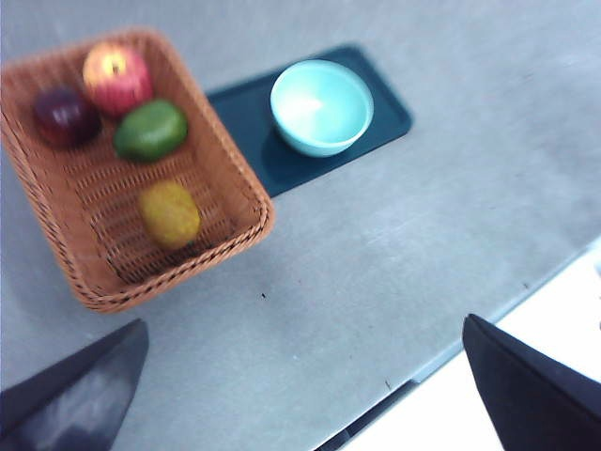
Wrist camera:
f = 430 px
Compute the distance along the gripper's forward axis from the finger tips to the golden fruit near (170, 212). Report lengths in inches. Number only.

11.3

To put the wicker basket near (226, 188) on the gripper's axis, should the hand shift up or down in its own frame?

down

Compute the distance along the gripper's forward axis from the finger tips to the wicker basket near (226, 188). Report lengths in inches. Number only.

13.5

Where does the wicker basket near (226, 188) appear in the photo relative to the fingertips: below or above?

Above.

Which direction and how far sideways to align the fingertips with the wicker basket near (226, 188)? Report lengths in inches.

3.5 to the left

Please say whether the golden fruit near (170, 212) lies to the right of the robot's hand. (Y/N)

N.

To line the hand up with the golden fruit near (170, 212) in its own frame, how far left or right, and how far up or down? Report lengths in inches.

5.3 to the left and 2.4 down

